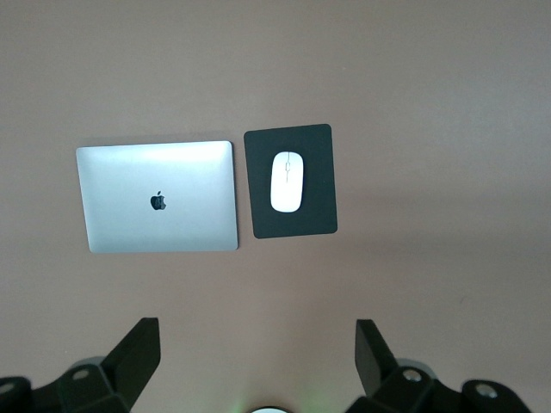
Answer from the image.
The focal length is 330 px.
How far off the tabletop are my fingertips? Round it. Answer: 49 cm
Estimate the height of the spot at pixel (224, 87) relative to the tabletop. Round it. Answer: 0 cm
